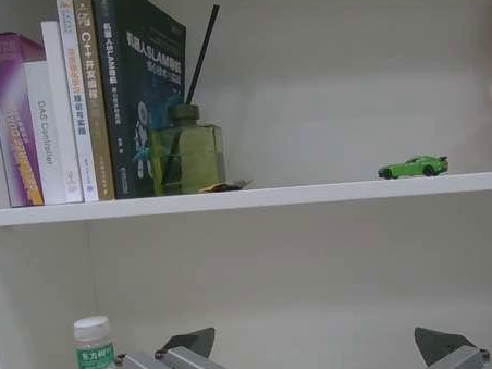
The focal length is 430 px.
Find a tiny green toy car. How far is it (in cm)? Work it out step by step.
Pixel: (423, 165)
Edge pixels: (380, 169), (447, 164)
Span in the image = √((447 − 380)² + (169 − 164)²) = 67 px
Actual span ≈ 7.7 cm
Depth = focal length × actual span ÷ span in the image = 430 × 7.7 ÷ 67 = 49.4 cm
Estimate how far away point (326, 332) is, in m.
0.725
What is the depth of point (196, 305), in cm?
72.3
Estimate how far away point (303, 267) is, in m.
0.711
